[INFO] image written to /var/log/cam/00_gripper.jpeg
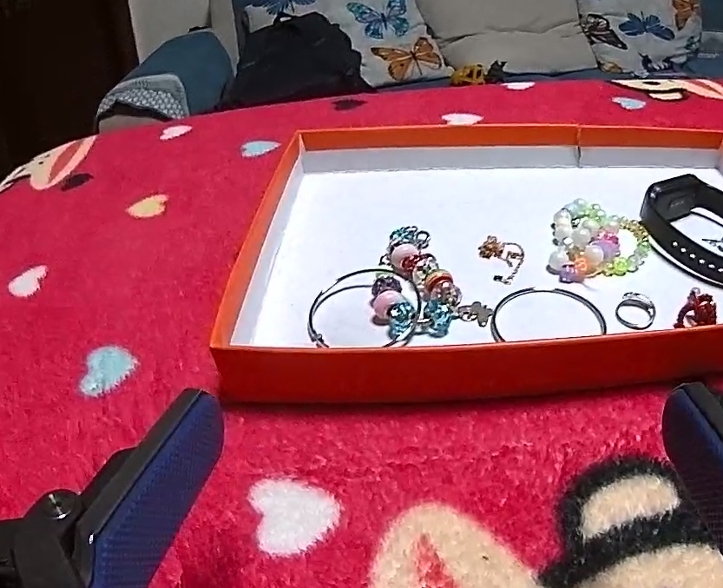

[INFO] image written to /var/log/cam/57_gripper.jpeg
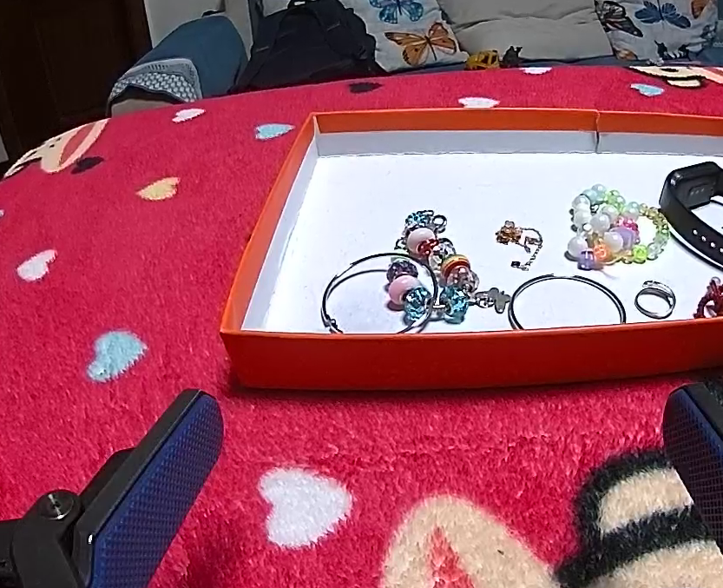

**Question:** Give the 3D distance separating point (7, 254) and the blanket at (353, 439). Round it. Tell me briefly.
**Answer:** Straight line: 29 cm.

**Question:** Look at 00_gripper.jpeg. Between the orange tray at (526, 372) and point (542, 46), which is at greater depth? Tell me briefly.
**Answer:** Point (542, 46) is more distant.

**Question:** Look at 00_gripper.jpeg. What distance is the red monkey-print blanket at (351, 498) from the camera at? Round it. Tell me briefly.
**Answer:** Roughly 17 cm.

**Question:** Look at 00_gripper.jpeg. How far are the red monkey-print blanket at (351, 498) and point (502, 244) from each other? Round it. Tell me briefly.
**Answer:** That's roughly 16 cm.

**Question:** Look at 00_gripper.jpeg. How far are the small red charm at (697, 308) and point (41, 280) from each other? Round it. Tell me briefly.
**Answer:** Straight line: 36 cm.

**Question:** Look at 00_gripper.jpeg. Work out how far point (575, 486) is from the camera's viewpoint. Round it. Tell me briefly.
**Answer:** Roughly 16 cm.

